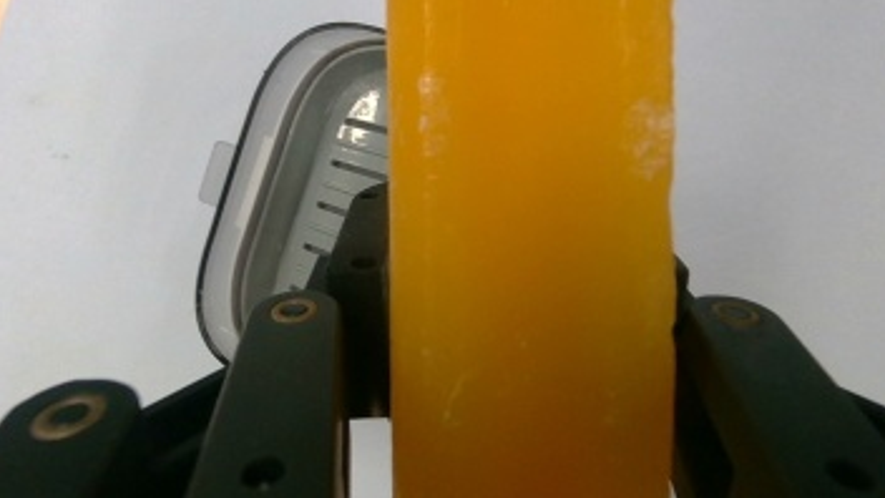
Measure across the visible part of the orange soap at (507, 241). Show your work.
Physical size: about 3.6 cm
Edge pixels: (389, 242), (668, 240)
Size in pixels = sqrt((668 - 389)^2 + (242 - 240)^2) = 279 px
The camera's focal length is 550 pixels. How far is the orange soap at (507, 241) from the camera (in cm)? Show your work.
Depth = focal length * physical size / size in pixels = 550 * 3.6 / 279 = 7.1 cm
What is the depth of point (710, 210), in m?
0.214
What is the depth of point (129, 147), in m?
0.245
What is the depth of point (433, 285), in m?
0.070
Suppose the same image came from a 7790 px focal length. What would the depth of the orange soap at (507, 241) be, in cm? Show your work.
Depth = focal length * physical size / size in pixels = 7790 * 3.6 / 279 = 100.5 cm
